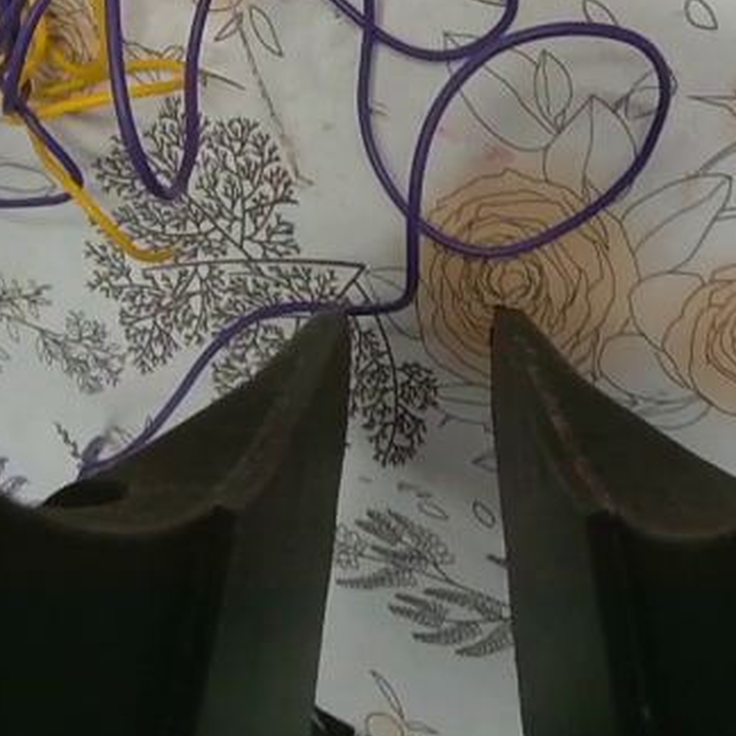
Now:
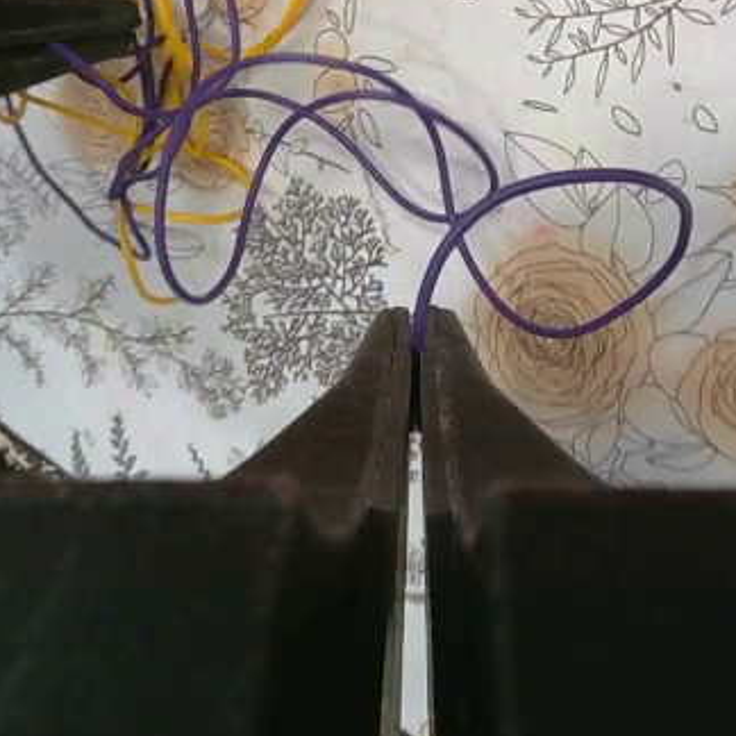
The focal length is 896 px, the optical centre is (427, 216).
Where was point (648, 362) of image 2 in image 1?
[629, 307]
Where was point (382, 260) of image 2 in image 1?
[291, 196]
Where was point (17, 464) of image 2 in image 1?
out of view
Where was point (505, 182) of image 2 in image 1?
[447, 97]
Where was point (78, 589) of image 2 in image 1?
on the gripper
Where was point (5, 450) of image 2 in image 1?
out of view
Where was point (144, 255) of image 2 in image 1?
out of view
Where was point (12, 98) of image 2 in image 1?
out of view
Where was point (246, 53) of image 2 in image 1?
out of view
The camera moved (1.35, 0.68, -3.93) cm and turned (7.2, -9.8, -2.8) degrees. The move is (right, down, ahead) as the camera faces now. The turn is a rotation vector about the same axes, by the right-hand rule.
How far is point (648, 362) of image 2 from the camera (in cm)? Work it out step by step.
In image 1: (629, 307)
Lens distortion: small
Without the rotation = (629, 307) rotated by (-7.2, 9.8, 2.8) degrees = (797, 446)
Shift in x = 797 − 648 = 149 px
Pixels from centre = 797 − 427 = 370 px
Depth = (focal length × move right − pixels from centre × move ahead) ÷ shift = (896 × 1.35 − 370 × (-3.93)) ÷ 149 = (1209.6 − (-1454.1)) ÷ 149 = 2663.7 ÷ 149 = 17.9 cm
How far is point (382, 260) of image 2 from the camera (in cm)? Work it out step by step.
In image 1: (291, 196)
Lens distortion: small
Without the rotation = (291, 196) rotated by (-7.2, 9.8, 2.8) degrees = (444, 306)
Shift in x = 444 − 382 = 62 px
Pixels from centre = 444 − 427 = 17 px
Depth = (focal length × move right − pixels from centre × move ahead) ÷ shift = (896 × 1.35 − 17 × (-3.93)) ÷ 62 = (1209.6 − (-66.81)) ÷ 62 = 1276.41 ÷ 62 = 20.6 cm
